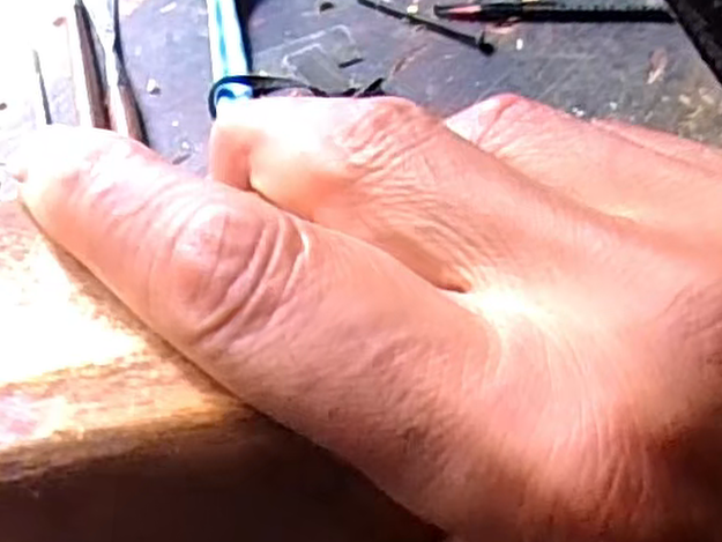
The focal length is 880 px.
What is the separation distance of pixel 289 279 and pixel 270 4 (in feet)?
1.596

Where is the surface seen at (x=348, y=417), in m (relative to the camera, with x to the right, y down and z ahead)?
(-0.001, 0.017, 0.100)

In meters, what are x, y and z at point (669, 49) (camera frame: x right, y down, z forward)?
(0.189, -0.136, 0.535)

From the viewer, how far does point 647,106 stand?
514 millimetres

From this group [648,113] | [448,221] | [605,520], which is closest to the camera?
[605,520]

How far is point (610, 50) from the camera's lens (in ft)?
1.767

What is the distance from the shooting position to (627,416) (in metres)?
0.094

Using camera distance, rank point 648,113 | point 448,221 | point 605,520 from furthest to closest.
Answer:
point 648,113 > point 448,221 > point 605,520

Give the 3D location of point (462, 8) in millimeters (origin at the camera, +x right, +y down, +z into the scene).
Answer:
(64, -165, 552)

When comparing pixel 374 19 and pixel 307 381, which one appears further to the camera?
pixel 374 19

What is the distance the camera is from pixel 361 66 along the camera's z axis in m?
0.533

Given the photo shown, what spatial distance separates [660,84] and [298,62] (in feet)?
0.710

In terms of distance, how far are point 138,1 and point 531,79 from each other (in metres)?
0.256

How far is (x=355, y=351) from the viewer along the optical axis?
100mm

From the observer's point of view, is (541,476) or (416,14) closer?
(541,476)

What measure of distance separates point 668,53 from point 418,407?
49.5 cm

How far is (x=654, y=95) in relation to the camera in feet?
1.700

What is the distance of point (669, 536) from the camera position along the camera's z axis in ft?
0.305

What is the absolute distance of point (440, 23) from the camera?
0.551 m

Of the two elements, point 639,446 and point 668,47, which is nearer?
point 639,446

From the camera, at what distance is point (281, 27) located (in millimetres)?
547

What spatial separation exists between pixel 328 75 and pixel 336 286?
1.429 ft
